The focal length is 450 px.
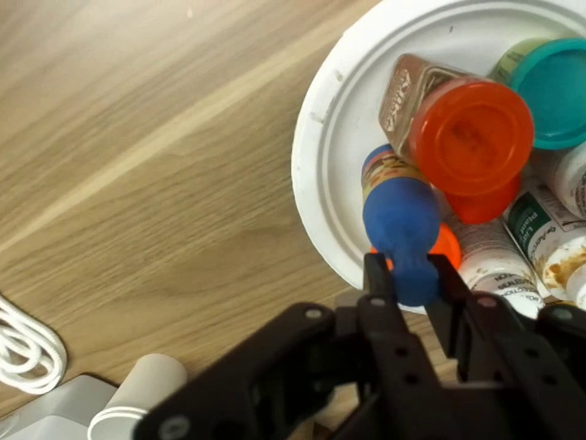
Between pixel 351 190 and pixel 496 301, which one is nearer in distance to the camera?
pixel 496 301

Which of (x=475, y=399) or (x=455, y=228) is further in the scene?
(x=455, y=228)

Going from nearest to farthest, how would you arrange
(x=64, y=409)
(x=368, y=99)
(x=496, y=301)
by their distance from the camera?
1. (x=496, y=301)
2. (x=368, y=99)
3. (x=64, y=409)

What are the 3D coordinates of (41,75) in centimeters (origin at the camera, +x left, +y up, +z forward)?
(14.9, 8.6, 28.0)

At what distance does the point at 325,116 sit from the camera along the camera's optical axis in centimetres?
25.3

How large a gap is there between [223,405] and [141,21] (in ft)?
0.776

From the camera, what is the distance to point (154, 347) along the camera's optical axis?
37.8cm

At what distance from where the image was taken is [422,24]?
9.07 inches

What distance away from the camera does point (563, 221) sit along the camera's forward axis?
223mm

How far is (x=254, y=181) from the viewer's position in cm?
29.8

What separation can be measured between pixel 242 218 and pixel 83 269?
0.132m

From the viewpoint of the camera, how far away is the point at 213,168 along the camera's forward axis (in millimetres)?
297

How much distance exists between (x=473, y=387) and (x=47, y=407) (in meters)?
0.386

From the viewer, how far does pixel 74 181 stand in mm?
312

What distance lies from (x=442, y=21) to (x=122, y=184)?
22.3cm

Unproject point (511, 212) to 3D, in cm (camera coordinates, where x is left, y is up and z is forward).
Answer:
(-13.3, 0.4, 26.5)

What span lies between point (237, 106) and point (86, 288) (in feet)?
0.626

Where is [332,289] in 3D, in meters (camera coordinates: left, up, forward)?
(-0.030, -0.052, 0.332)

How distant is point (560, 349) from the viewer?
0.362 ft

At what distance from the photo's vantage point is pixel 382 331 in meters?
0.106

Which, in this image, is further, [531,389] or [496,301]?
[496,301]

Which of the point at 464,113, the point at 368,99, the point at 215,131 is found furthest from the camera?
the point at 215,131

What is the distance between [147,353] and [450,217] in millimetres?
269
